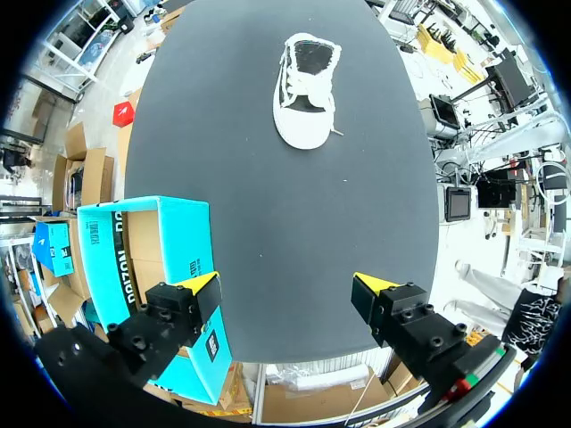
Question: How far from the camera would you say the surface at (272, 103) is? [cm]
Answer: roughly 31.3 centimetres

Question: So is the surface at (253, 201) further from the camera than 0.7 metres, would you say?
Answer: nope

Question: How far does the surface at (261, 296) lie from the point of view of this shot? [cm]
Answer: roughly 31.5 centimetres

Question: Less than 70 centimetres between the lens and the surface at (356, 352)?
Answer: yep

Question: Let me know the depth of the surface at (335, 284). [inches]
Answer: roughly 12.5 inches

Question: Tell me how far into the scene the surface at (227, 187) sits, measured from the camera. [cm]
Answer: roughly 31.2 centimetres

